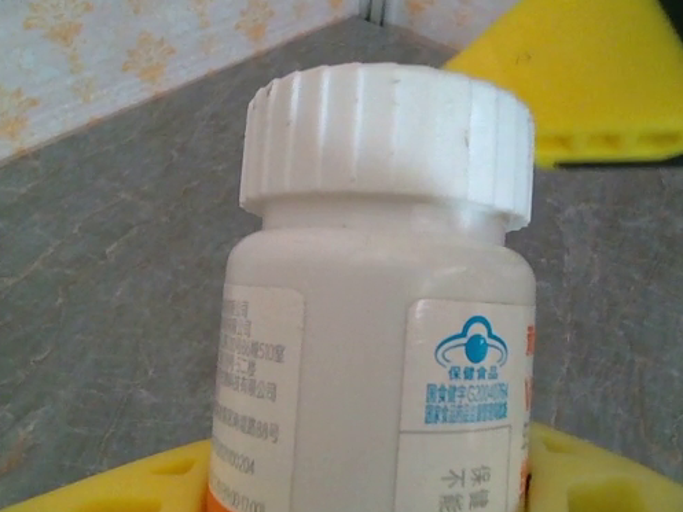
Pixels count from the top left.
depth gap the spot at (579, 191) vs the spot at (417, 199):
0.429 m
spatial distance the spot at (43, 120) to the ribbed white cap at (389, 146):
0.513 m
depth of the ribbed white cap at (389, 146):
0.062 m
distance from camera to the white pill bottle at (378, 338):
0.060 m
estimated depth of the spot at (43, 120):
0.484 m
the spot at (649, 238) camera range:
0.452 m
